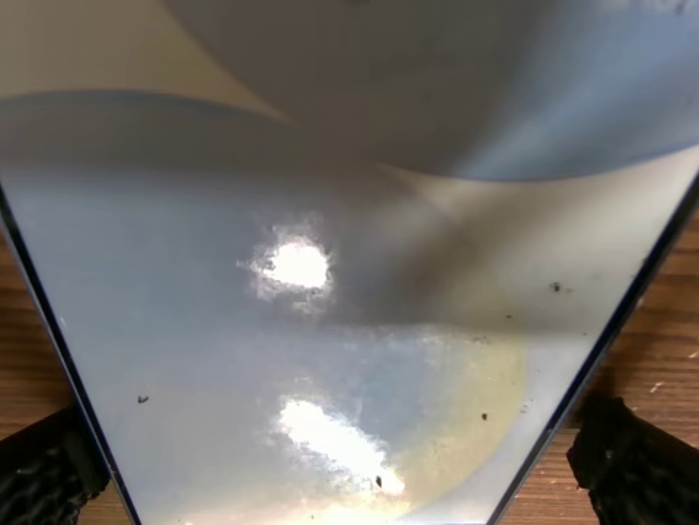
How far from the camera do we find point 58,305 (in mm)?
67

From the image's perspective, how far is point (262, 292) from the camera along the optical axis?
6.5 cm

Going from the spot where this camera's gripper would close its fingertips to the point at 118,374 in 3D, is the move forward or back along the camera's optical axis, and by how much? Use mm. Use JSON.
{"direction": "back", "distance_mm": 19}

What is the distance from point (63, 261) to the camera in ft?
0.201

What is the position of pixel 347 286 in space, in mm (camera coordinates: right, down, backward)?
(0, 3, -66)

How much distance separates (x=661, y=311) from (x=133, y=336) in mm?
83

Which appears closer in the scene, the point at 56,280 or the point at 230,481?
the point at 56,280

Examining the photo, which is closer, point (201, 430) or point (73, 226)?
point (73, 226)

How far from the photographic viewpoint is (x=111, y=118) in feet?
0.161

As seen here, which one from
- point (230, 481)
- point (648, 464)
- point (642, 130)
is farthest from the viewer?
point (230, 481)

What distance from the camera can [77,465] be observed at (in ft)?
0.279

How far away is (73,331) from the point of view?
70mm

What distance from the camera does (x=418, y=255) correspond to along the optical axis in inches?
2.50

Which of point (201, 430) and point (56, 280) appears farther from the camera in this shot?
point (201, 430)

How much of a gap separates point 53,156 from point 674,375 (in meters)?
0.106

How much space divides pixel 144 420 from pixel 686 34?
3.68 inches

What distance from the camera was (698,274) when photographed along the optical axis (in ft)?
0.238

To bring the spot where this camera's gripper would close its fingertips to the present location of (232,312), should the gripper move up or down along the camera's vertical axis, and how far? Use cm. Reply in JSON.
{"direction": "up", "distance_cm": 2.7}

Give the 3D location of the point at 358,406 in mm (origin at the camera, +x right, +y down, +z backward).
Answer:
(2, 25, -83)

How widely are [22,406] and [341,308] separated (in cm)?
7.0

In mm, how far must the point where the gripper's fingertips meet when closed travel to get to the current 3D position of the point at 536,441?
44

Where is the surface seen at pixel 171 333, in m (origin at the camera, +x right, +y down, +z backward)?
(-0.027, 0.011, -0.070)

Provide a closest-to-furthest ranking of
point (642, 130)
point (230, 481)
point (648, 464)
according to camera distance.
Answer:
1. point (642, 130)
2. point (648, 464)
3. point (230, 481)

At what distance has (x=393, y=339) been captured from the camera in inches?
2.88

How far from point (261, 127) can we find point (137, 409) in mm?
58

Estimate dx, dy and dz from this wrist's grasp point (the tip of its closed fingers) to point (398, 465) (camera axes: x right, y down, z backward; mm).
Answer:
(16, 8, -2)
